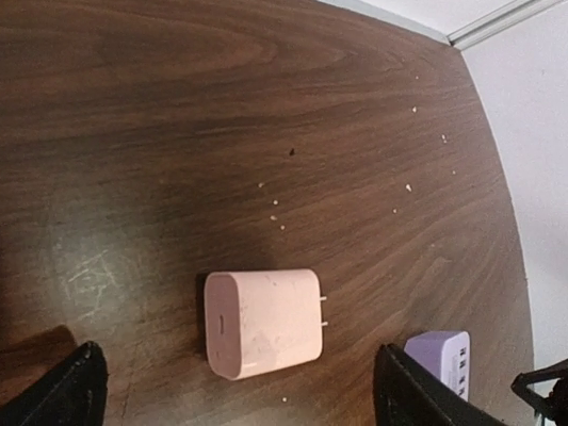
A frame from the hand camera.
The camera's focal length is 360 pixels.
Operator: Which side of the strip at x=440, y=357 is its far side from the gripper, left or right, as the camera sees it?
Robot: right
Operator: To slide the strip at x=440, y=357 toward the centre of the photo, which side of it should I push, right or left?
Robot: right
